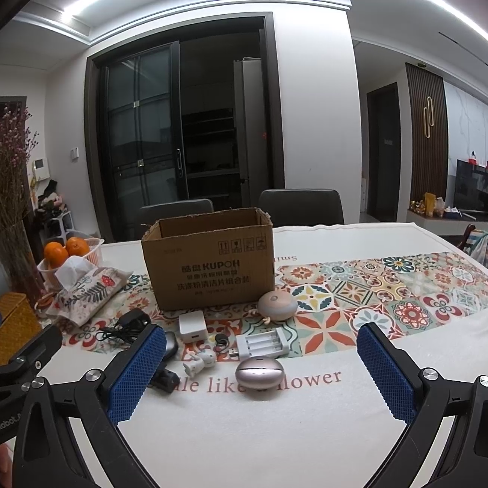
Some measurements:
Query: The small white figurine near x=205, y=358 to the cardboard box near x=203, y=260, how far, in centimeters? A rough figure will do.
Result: 16 centimeters
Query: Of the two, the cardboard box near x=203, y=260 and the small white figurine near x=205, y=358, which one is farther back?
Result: the cardboard box
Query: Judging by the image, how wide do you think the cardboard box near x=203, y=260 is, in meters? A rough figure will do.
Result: 0.22 meters
